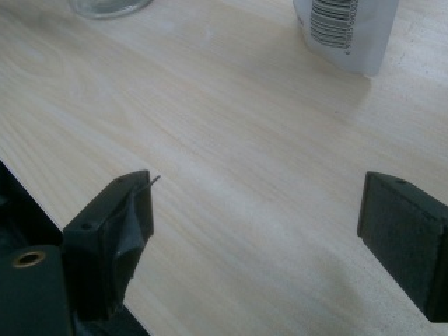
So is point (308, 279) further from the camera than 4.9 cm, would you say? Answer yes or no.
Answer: yes
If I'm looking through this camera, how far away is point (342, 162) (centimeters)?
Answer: 15 cm
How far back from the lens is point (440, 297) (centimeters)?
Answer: 7 cm
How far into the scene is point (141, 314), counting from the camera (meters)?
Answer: 0.12 m
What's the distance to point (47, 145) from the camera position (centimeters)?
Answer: 19 cm
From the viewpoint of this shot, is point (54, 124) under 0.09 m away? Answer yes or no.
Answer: no
